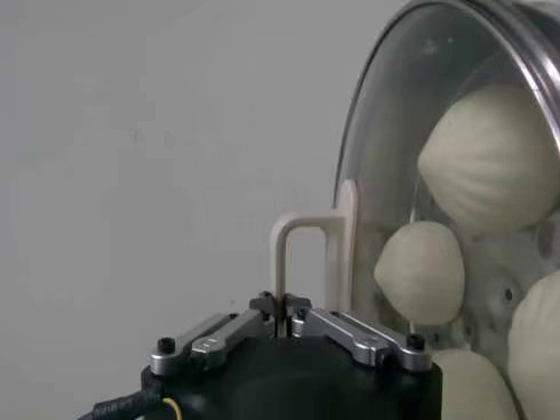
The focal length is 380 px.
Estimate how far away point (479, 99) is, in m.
0.196
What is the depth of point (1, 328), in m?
0.491
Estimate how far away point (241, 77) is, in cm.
51.5
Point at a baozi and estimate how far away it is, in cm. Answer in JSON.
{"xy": [488, 158], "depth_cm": 18.0}
